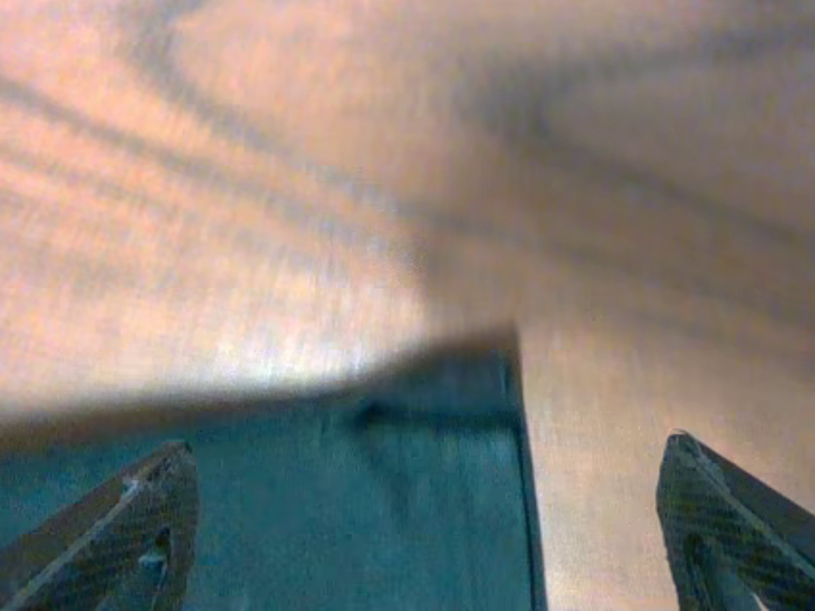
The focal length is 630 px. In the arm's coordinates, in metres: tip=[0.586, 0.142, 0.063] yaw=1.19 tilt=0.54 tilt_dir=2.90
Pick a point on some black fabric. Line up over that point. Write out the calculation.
Black fabric: pixel (366, 513)
Going straight down, the gripper lands at: (444, 425)
Offset right in the picture ≈ -0.020 m
Offset up in the picture ≈ -0.023 m
Picture right, in the arm's axes = (cos(yaw), sin(yaw)) = (cos(1.19), sin(1.19)) = (0.372, 0.928)
Picture up, in the arm's axes = (-sin(yaw), cos(yaw)) = (-0.928, 0.372)
Move = offset right · picture right + offset up · picture up = -0.020 · (0.372, 0.928) + (-0.023) · (-0.928, 0.372) = (0.014, -0.027) m
Goal = tip + move = (0.586, 0.142) + (0.014, -0.027) = (0.600, 0.115) m
Distance to move = √(0.014² + (-0.027)²) = 0.030 m
Lined up already (within 0.02 m)? 0.030 ≥ 0.02, so no
